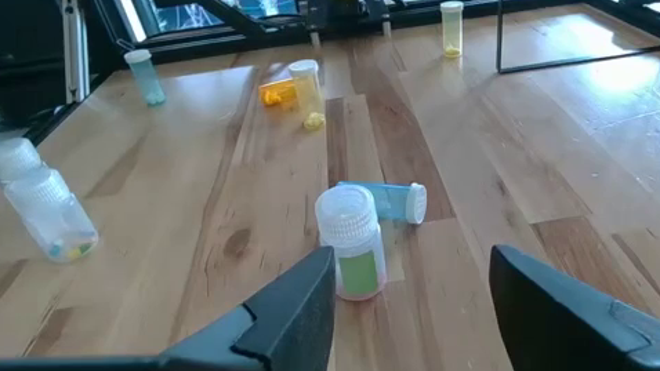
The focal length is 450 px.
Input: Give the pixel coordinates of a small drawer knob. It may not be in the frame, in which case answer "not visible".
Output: not visible
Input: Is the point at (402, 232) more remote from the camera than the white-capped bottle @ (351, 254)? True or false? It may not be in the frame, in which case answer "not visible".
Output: true
